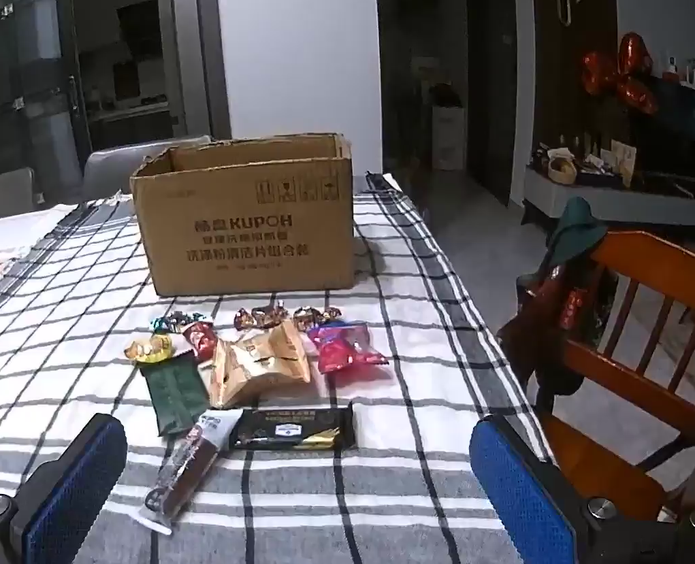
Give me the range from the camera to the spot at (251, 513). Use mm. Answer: The distance between the lens and the spot at (251, 513) is 235 millimeters.
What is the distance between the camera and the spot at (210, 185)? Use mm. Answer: Along the camera's viewing axis, the spot at (210, 185) is 399 millimeters out.
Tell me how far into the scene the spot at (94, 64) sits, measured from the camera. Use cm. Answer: The distance between the lens and the spot at (94, 64) is 309.5 centimeters.
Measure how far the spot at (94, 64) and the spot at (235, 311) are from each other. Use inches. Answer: distance from the spot at (94, 64) to the spot at (235, 311) is roughly 161.0 inches
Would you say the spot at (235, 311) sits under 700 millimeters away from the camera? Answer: Yes
